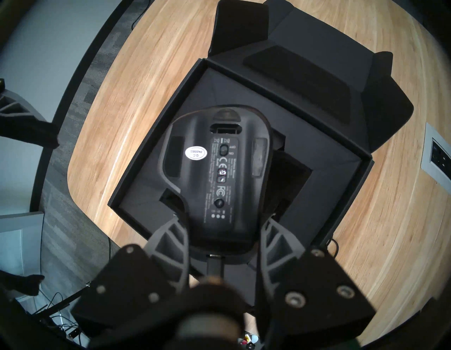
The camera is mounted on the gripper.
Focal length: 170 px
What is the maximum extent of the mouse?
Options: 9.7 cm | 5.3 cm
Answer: 9.7 cm
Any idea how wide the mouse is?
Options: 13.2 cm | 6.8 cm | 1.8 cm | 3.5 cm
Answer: 6.8 cm
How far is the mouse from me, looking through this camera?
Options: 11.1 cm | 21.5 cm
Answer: 11.1 cm
